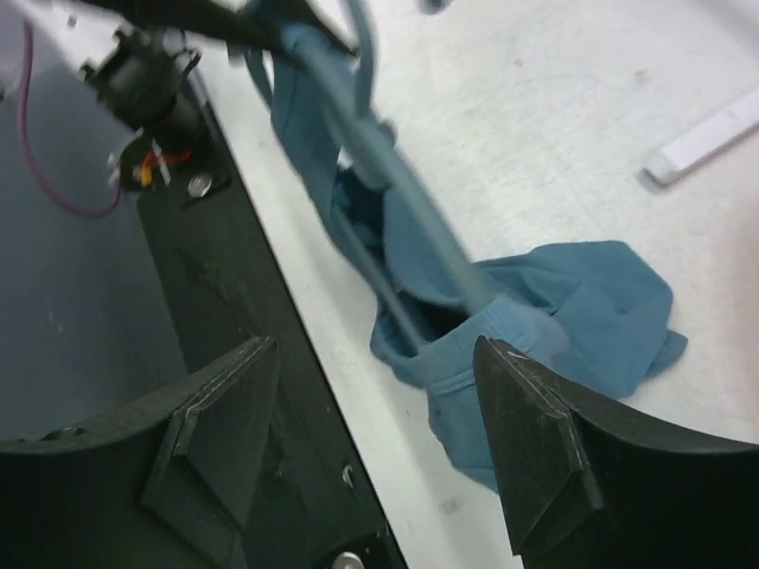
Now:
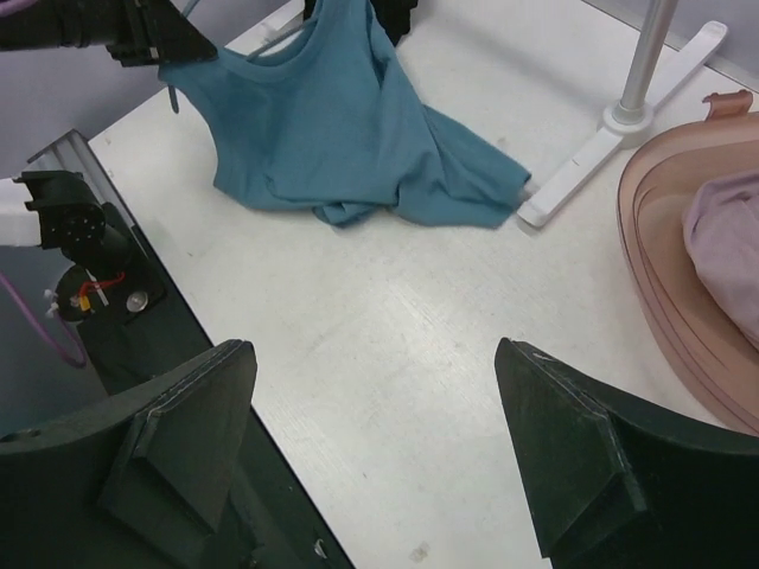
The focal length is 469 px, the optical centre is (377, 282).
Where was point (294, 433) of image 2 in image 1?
[341, 354]
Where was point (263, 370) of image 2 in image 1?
[319, 282]
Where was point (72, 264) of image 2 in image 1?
[140, 133]
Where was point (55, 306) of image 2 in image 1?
[117, 173]
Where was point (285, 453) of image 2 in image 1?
[328, 373]
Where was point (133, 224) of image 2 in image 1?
[205, 101]
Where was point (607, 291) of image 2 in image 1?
[730, 274]
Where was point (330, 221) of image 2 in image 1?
hidden
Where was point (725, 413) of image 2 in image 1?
out of view
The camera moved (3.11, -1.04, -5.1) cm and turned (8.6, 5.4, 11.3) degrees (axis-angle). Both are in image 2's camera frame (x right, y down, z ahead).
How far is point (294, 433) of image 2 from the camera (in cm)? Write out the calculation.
In image 1: (341, 354)
Lens distortion: small
Corrected for the turn = (341, 354) rotated by (-8.6, -5.4, -11.3) degrees = (317, 440)
Parallax in x = 317 − 294 = 23 px
Pixels from centre = 317 − 377 = -60 px
Depth = (focal length × move right − pixels from centre × move ahead) ÷ parallax = (469 × 3.11 − (-60) × (-5.1)) ÷ 23 = (1458.59 − 306) ÷ 23 = 1152.59 ÷ 23 = 50.1 cm
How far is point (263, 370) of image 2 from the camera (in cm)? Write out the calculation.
In image 1: (319, 282)
Lens distortion: small
Corrected for the turn = (319, 282) rotated by (-8.6, -5.4, -11.3) degrees = (281, 369)
Parallax in x = 281 − 263 = 18 px
Pixels from centre = 281 − 377 = -96 px
Depth = (focal length × move right − pixels from centre × move ahead) ÷ parallax = (469 × 3.11 − (-96) × (-5.1)) ÷ 18 = (1458.59 − 489.6) ÷ 18 = 968.99 ÷ 18 = 53.8 cm
